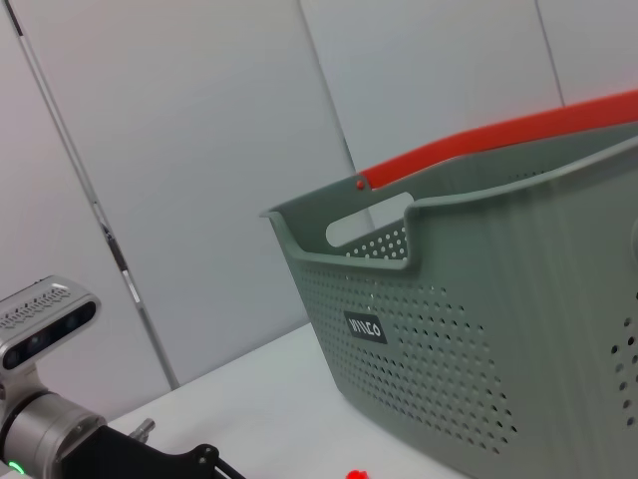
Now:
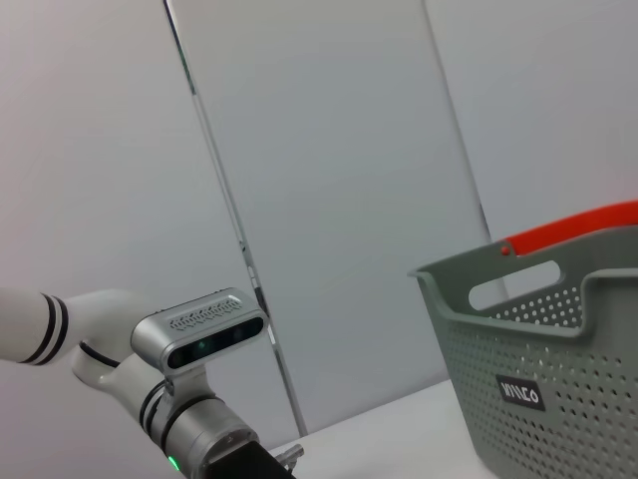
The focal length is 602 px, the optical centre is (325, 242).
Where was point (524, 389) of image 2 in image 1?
[368, 324]
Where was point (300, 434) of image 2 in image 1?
[171, 387]
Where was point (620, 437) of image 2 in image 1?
[451, 364]
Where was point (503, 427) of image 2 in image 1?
[355, 362]
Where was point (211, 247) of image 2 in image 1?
[51, 199]
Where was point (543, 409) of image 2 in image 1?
[385, 342]
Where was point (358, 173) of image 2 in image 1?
[213, 110]
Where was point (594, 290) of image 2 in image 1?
[417, 220]
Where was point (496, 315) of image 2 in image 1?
[354, 251]
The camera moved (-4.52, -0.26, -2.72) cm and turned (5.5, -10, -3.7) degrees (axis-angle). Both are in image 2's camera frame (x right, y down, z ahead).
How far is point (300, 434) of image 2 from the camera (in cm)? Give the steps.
In image 1: (171, 387)
Lens distortion: small
Corrected for the turn = (171, 387) rotated by (-5.5, 10, 3.7) degrees = (266, 437)
Disparity in x = 266 − 300 = -34 px
Pixels from centre = 266 − 325 = -59 px
Depth = (focal length × move right − pixels from centre × move ahead) ÷ disparity = (602 × (-4.52) − (-59) × (-2.72)) ÷ (-34) = (-2721.04 − 160.48) ÷ (-34) = -2881.52 ÷ (-34) = 84.8 cm
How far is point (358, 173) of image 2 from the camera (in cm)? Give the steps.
In image 1: (213, 110)
Lens distortion: small
Corrected for the turn = (213, 110) rotated by (-5.5, 10, 3.7) degrees = (327, 168)
Disparity in x = 327 − 358 = -31 px
Pixels from centre = 327 − 325 = 2 px
Depth = (focal length × move right − pixels from centre × move ahead) ÷ disparity = (602 × (-4.52) − 2 × (-2.72)) ÷ (-31) = (-2721.04 − (-5.44)) ÷ (-31) = -2715.6 ÷ (-31) = 87.6 cm
